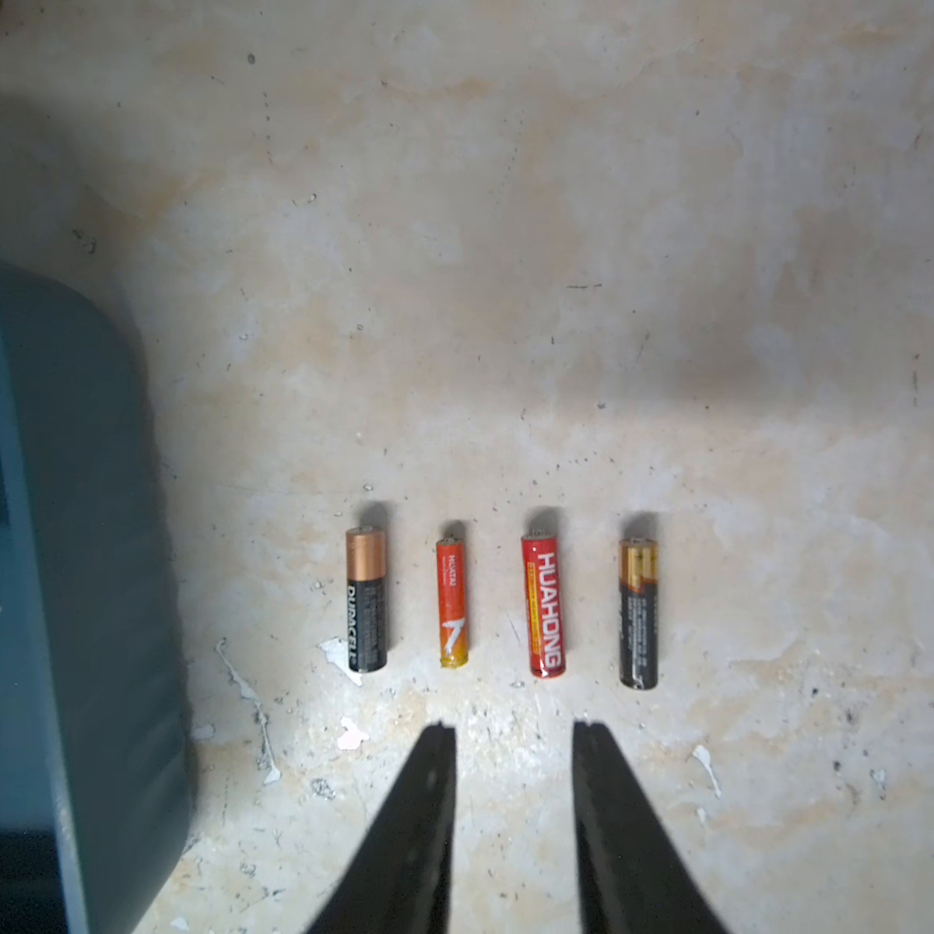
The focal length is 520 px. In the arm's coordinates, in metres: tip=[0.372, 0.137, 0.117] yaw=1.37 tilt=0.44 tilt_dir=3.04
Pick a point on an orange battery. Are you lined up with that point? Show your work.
Orange battery: at (452, 549)
Where the gripper would land: (515, 597)
Error right in the image ≈ -0.022 m
Error up in the image ≈ 0.019 m
Image right, in the arm's axes = (cos(yaw), sin(yaw)) = (cos(1.37), sin(1.37)) = (0.199, 0.980)
Image up, in the arm's axes = (-sin(yaw), cos(yaw)) = (-0.980, 0.199)
Move = error right * image right + error up * image up = -0.022 * (0.199, 0.980) + 0.019 * (-0.980, 0.199) = (-0.023, -0.018) m
Goal = tip + move = (0.372, 0.137) + (-0.023, -0.018) = (0.349, 0.119) m
Length of the move = sqrt((-0.023)^2 + (-0.018)^2) = 0.029 m
Lined up (within 0.02 m)? 0.029 >= 0.02, so no
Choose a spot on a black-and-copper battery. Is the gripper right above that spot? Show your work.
Black-and-copper battery: at (639, 549)
Where the gripper would land: (515, 597)
Error right in the image ≈ 0.044 m
Error up in the image ≈ 0.020 m
Image right, in the arm's axes = (cos(yaw), sin(yaw)) = (cos(1.37), sin(1.37)) = (0.199, 0.980)
Image up, in the arm's axes = (-sin(yaw), cos(yaw)) = (-0.980, 0.199)
Move = error right * image right + error up * image up = 0.044 * (0.199, 0.980) + 0.020 * (-0.980, 0.199) = (-0.011, 0.047) m
Goal = tip + move = (0.372, 0.137) + (-0.011, 0.047) = (0.361, 0.184) m
Length of the move = sqrt((-0.011)^2 + 0.047^2) = 0.048 m
Lined up (within 0.02 m)? 0.048 >= 0.02, so no
